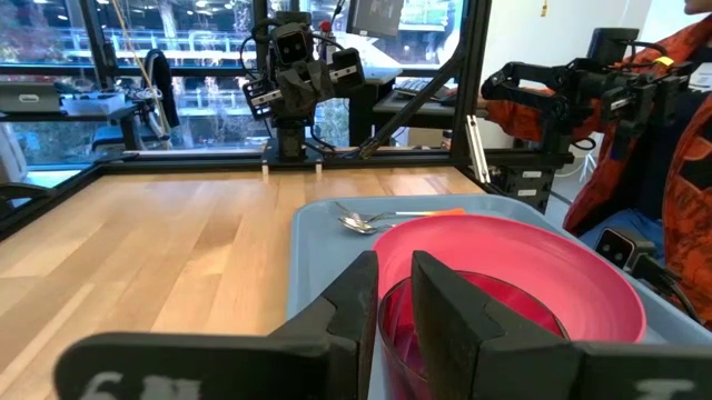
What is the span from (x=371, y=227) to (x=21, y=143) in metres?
3.410

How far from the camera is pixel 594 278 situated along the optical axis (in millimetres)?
365

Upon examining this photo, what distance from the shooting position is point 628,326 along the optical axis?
0.985ft

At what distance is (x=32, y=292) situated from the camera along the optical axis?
0.361m

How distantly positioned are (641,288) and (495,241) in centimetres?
15.3

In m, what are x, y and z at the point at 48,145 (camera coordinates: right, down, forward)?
(-2.382, -0.449, 2.729)

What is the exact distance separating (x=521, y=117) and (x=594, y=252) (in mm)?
575

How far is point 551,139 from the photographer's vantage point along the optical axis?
84.2 cm

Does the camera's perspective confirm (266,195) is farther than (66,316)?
Yes

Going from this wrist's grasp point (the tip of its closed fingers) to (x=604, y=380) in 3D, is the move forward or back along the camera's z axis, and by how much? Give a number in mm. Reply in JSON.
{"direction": "back", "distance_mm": 74}

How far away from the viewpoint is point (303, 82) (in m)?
0.516

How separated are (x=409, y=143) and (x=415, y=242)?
769 mm

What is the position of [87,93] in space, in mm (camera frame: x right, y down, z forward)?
(-1308, -528, 1712)

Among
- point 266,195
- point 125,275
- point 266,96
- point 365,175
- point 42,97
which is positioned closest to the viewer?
point 125,275

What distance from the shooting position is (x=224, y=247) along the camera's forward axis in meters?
0.461

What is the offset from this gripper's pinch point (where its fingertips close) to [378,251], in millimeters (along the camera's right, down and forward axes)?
(11, 34, 284)

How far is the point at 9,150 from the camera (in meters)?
2.505

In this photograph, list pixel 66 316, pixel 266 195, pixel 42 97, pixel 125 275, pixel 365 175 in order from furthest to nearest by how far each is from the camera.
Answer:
1. pixel 42 97
2. pixel 365 175
3. pixel 266 195
4. pixel 125 275
5. pixel 66 316

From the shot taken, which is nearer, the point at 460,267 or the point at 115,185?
the point at 460,267

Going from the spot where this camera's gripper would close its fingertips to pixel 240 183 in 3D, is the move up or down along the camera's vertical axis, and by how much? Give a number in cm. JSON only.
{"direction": "up", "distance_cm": 5.6}

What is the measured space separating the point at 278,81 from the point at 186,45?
2.924 m

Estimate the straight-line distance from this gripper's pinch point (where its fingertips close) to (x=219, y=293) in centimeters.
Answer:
31.3

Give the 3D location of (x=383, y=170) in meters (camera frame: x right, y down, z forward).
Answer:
(0.051, -0.071, 0.776)

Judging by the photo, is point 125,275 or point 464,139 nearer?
point 125,275

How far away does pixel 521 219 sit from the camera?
53.6 cm

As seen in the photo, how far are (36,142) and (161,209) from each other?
3.077m

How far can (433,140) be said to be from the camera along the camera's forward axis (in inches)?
45.83
